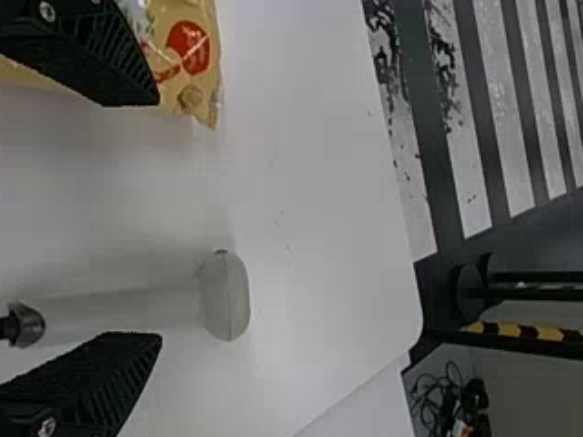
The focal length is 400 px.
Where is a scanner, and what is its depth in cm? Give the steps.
Location: (225, 295)
Opposite edges: (10, 303), (249, 295)
Span in pixels = √((249 - 10)² + (303 - 295)²) = 239 px
Real span ≈ 14.8 cm
Distance from the camera = focal length × real span / span in pixels = 400 × 14.8 / 239 = 24.8 cm
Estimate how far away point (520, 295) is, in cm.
196.8
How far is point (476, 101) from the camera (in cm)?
259.1
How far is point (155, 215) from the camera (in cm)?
32.0
